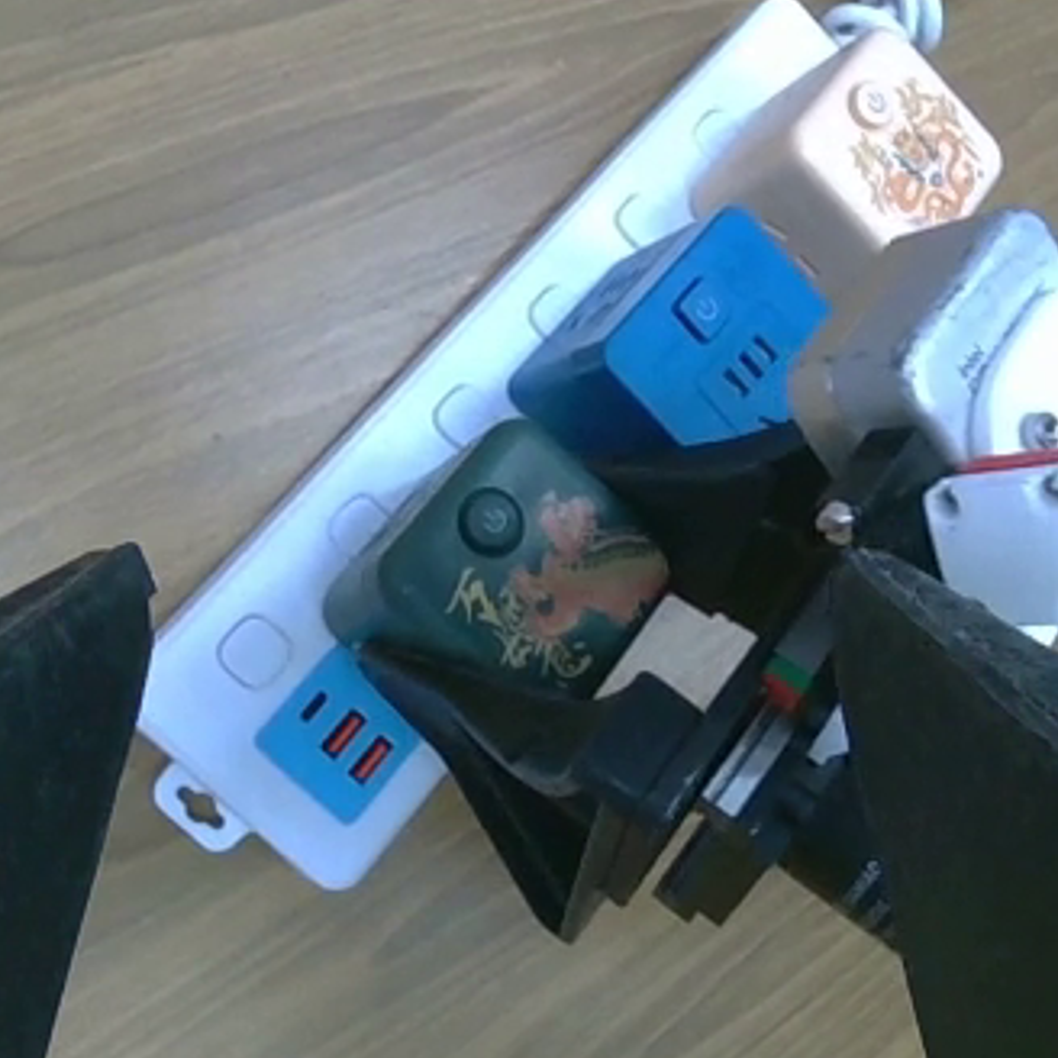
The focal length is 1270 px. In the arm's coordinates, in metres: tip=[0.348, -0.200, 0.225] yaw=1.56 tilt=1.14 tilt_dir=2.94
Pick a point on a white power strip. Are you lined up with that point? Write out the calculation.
White power strip: pixel (246, 640)
Where the gripper would land, going straight down: (237, 649)
Offset right in the picture ≈ 0.003 m
Offset up in the picture ≈ 0.003 m
Picture right, in the arm's axes = (cos(yaw), sin(yaw)) = (cos(1.56), sin(1.56)) = (0.011, 1.000)
Picture up, in the arm's axes = (-sin(yaw), cos(yaw)) = (-1.000, 0.011)
Move = offset right * picture right + offset up * picture up = 0.003 * (0.011, 1.000) + 0.003 * (-1.000, 0.011) = (-0.003, 0.003) m
Target = tip + move = (0.348, -0.200) + (-0.003, 0.003) = (0.345, -0.197) m
Distance to move = sqrt((-0.003)^2 + 0.003^2) = 0.004 m
Lined up (within 0.02 m)? 0.004 < 0.02, so yes
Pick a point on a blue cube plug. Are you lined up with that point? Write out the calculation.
Blue cube plug: pixel (675, 353)
Where the gripper would land, going straight down: (237, 649)
Offset right in the picture ≈ 0.092 m
Offset up in the picture ≈ 0.069 m
Picture right, in the arm's axes = (cos(yaw), sin(yaw)) = (cos(1.56), sin(1.56)) = (0.011, 1.000)
Picture up, in the arm's axes = (-sin(yaw), cos(yaw)) = (-1.000, 0.011)
Move = offset right * picture right + offset up * picture up = 0.092 * (0.011, 1.000) + 0.069 * (-1.000, 0.011) = (-0.068, 0.093) m
Target = tip + move = (0.348, -0.200) + (-0.068, 0.093) = (0.280, -0.107) m
Distance to move = sqrt((-0.068)^2 + 0.093^2) = 0.115 m
Lined up (within 0.02 m)? 0.115 >= 0.02, so no
